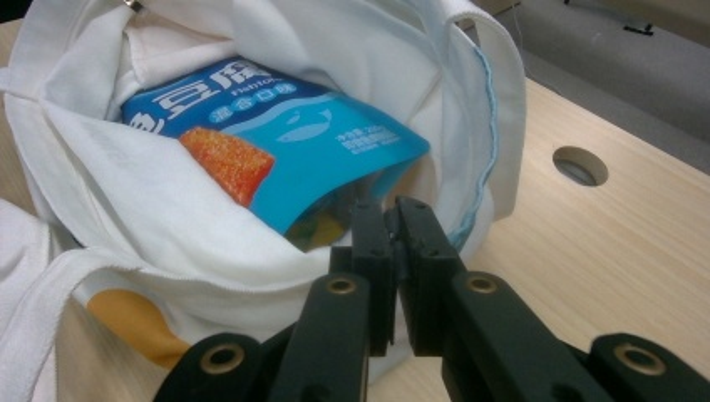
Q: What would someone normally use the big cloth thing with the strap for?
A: It is a bag, normally used for carrying belongings or shopping.
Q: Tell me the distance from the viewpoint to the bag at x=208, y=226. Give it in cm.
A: 16.1 centimetres
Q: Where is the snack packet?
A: Inside the white fabric bag.
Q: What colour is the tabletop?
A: The tabletop is a light wood colour.
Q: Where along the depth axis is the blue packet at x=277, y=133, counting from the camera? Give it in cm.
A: 20.5 centimetres
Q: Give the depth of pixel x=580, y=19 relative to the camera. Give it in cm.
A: 214.4 centimetres
